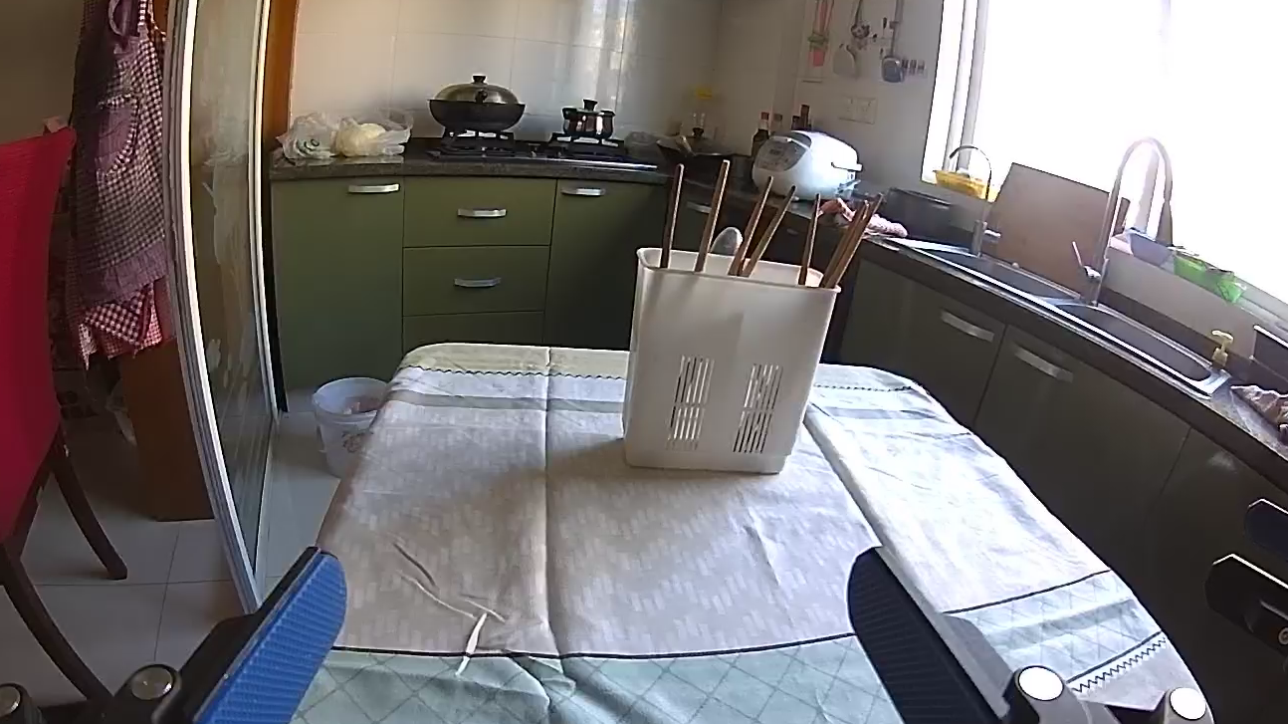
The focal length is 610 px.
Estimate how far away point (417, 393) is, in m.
0.544
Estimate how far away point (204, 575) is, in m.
1.147
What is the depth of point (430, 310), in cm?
188.2
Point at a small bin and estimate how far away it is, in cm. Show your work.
Position in the image: (725, 356)
Opposite edges: (630, 355), (814, 371)
Span in the image = √((814 − 630)² + (371 − 355)²) = 185 px
True span ≈ 13.9 cm
Depth = focal length × true span ÷ span in the image = 610 × 13.9 ÷ 185 = 45.8 cm
